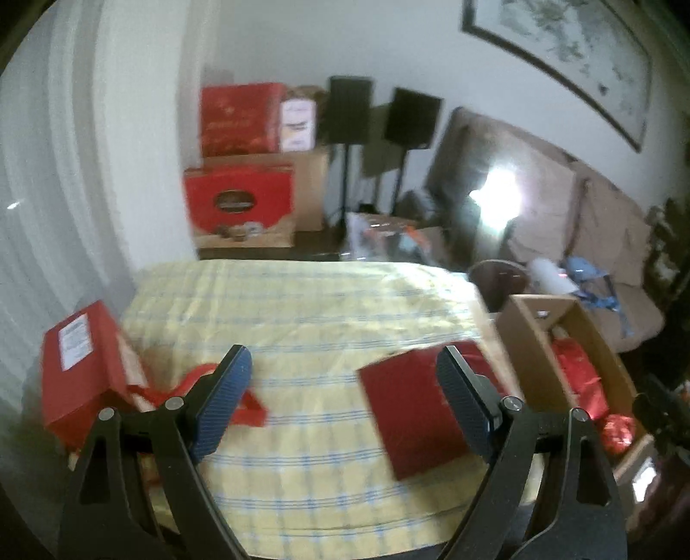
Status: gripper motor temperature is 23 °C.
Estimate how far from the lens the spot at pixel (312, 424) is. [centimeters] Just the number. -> 25.1
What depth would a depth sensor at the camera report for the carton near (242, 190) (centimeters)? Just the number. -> 65.0
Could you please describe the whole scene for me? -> The photo shows a table in a living room, seen from between the dark jaws of a gripper. Various packages are around the room, with a sofa, a framed picture and two dark speaker-like boxes on stands in the background. A bright light shines near the sofa.
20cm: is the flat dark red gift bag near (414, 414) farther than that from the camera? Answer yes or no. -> yes
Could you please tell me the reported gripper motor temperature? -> The reported gripper motor temperature is 23 °C.
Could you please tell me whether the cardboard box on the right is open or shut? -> The cardboard box on the right is open.
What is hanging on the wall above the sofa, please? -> A framed picture.
